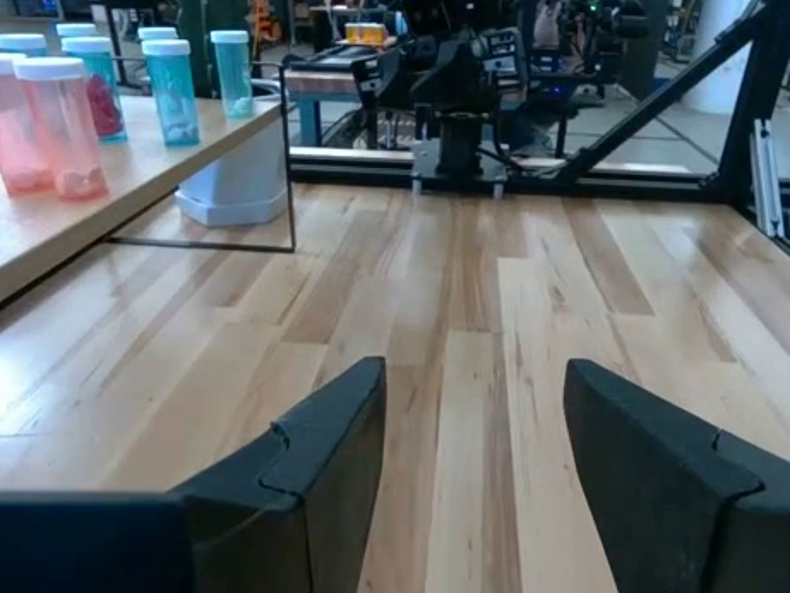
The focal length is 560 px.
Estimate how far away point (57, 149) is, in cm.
25.3
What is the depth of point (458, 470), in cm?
31.1
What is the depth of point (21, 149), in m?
0.26
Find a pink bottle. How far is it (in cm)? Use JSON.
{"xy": [52, 76], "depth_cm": 23.7}
